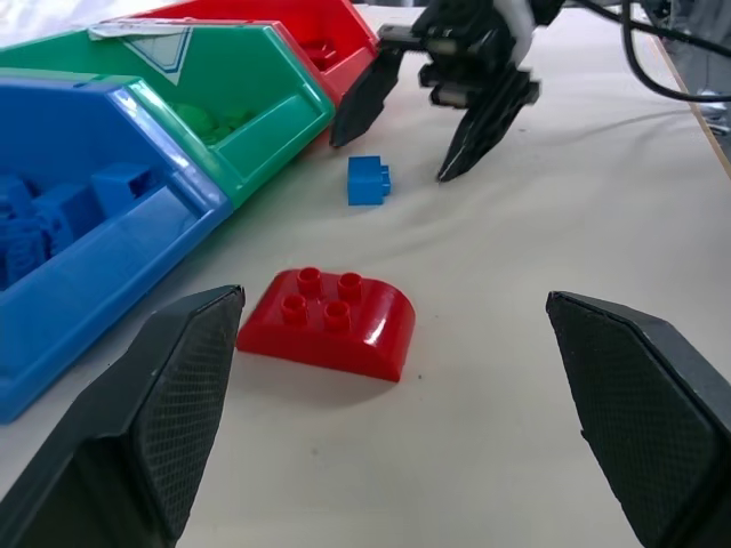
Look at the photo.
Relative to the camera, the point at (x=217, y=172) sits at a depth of 19.5 centimeters.
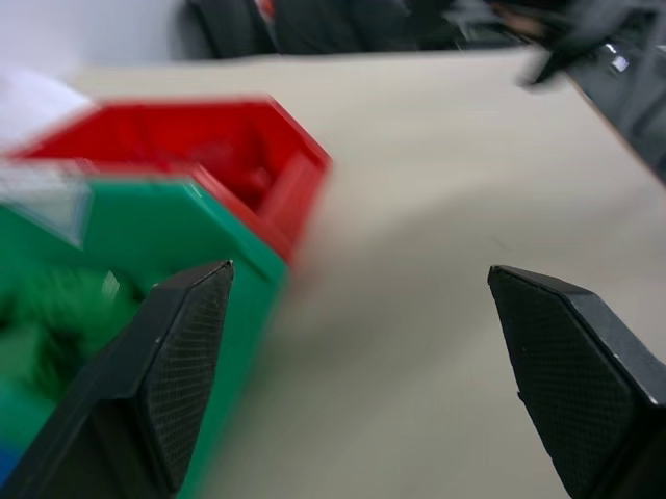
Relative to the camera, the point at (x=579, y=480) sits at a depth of 6.7 centimeters.
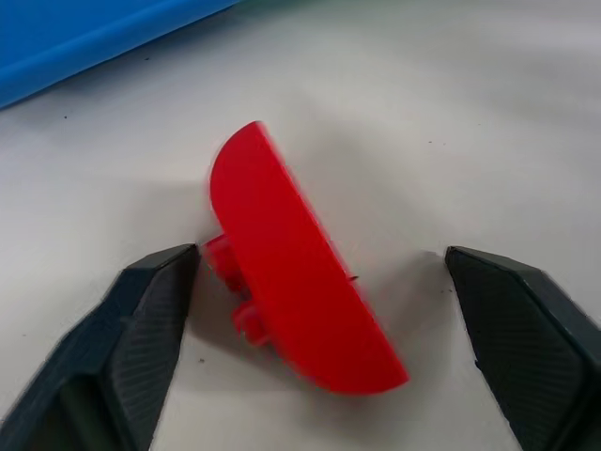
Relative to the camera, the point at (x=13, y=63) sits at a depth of 9.6 centimeters.
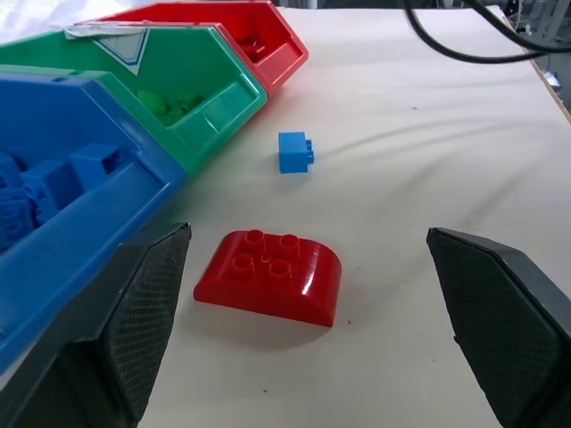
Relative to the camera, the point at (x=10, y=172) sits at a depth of 18.9 centimeters.
